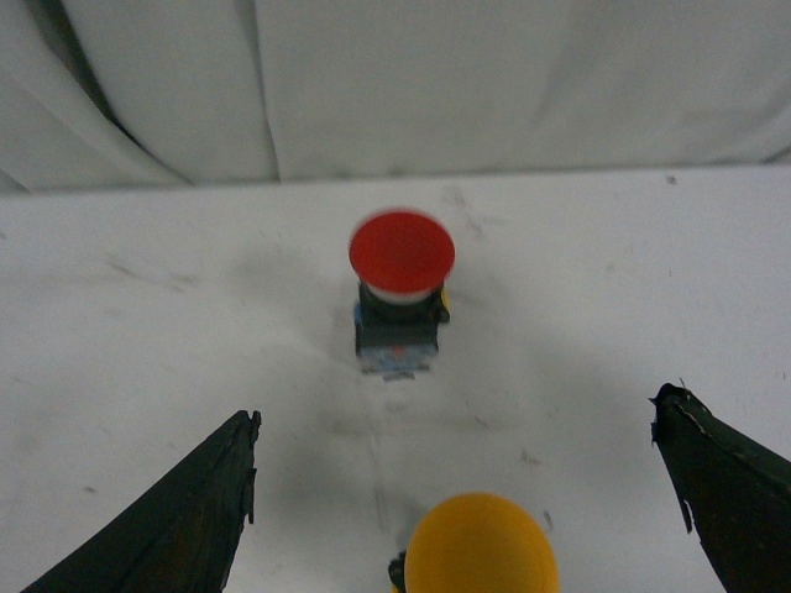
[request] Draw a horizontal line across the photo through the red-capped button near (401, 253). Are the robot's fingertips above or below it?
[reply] The robot's fingertips appear below the red-capped button near (401, 253) in the photo.
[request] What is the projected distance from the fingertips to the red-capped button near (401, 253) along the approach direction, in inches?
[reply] Something like 3.3 in.
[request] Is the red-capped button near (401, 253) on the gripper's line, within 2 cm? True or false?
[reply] true
